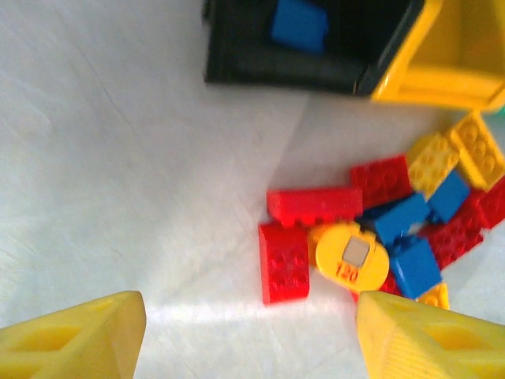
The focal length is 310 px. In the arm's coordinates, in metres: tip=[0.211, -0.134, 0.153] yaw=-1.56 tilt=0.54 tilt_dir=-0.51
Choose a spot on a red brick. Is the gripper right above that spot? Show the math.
Red brick: pixel (284, 262)
Spot straight below the gripper: (195, 240)
Gap right in the image ≈ 0.060 m
Gap up in the image ≈ -0.016 m
Image right, in the arm's axes = (cos(yaw), sin(yaw)) = (cos(-1.56), sin(-1.56)) = (0.011, -1.000)
Image up, in the arm's axes = (-sin(yaw), cos(yaw)) = (1.000, 0.011)
Move = gap right × image right + gap up × image up = 0.060 × (0.011, -1.000) + (-0.016) × (1.000, 0.011) = (-0.015, -0.060) m
Target = tip + move = (0.211, -0.134) + (-0.015, -0.060) = (0.196, -0.194) m
Length of the move = √((-0.015)² + (-0.060)²) = 0.062 m
Lined up (within 0.02 m)? 0.062 ≥ 0.02, so no
